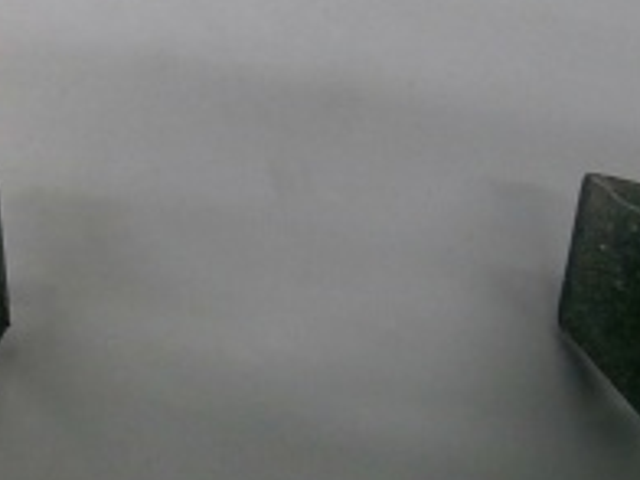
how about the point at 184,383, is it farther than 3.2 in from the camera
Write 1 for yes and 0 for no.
1
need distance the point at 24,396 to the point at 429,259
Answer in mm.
About 64 mm.
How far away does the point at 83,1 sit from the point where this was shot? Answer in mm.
About 124 mm.
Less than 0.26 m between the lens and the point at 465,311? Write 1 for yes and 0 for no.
1
